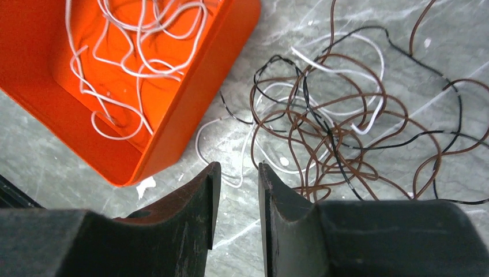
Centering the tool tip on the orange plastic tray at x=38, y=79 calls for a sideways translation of 21.2 cm to the left.
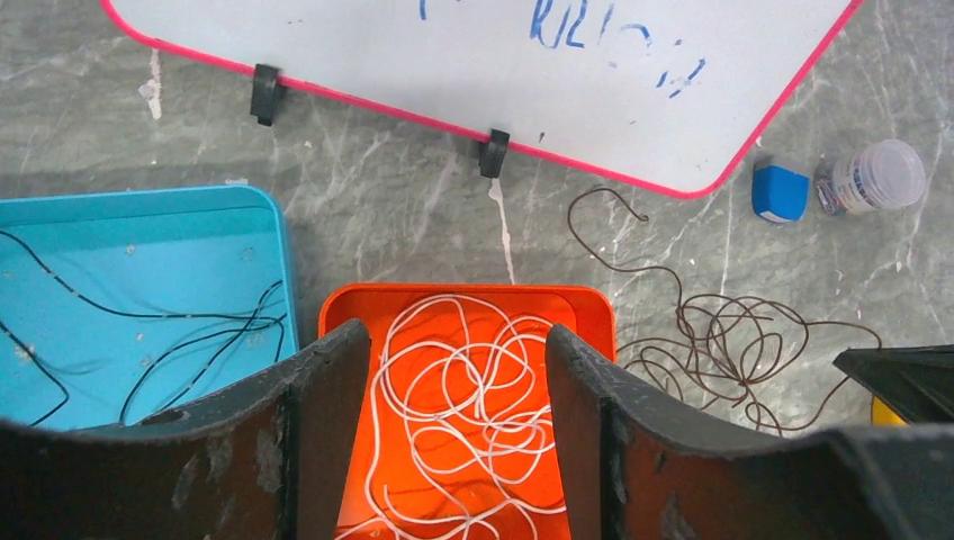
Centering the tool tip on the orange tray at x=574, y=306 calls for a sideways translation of 7.8 cm to the right.
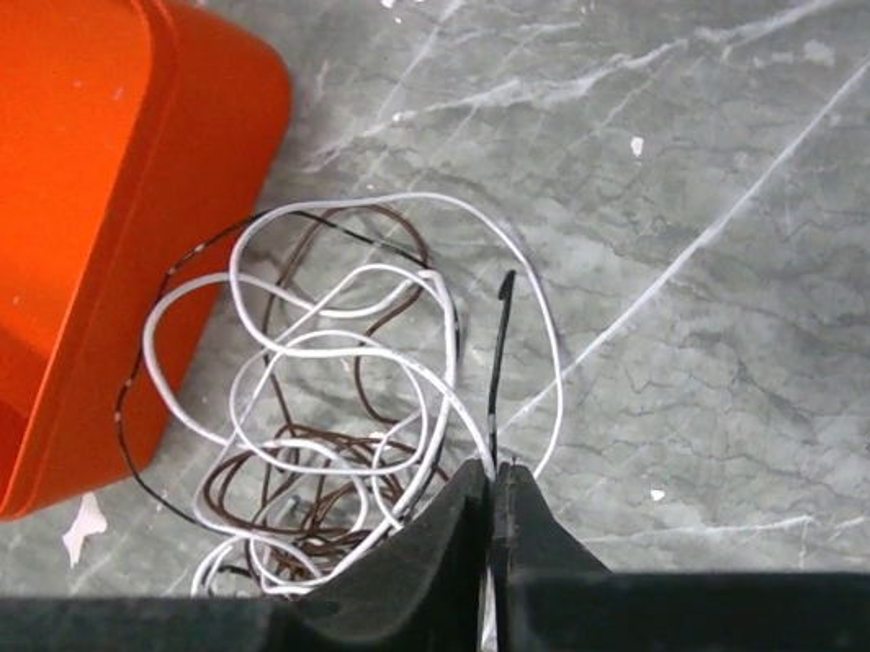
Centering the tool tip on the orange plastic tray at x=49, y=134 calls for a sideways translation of 17.6 cm to the left.
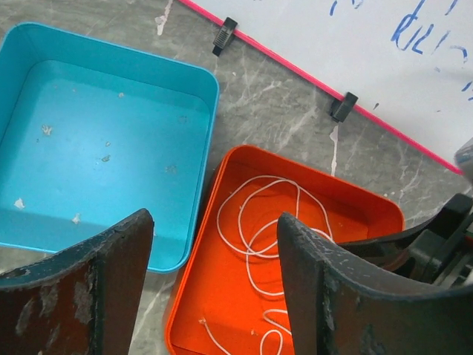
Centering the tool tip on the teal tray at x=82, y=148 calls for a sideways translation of 13.4 cm to the left.
